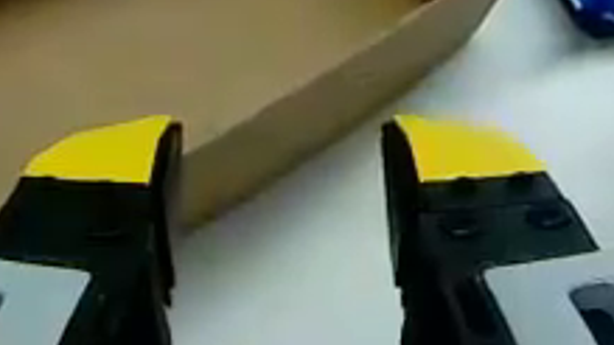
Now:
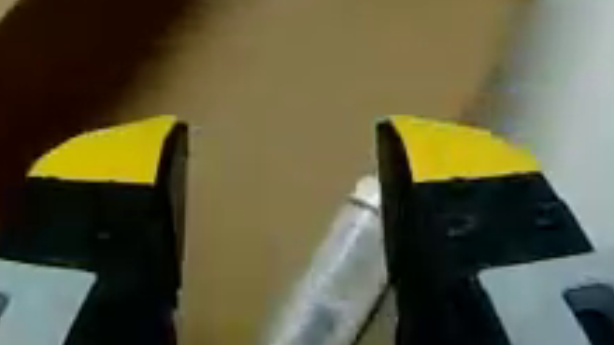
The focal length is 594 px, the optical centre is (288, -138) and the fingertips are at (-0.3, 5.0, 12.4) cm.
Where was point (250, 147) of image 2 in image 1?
[92, 86]
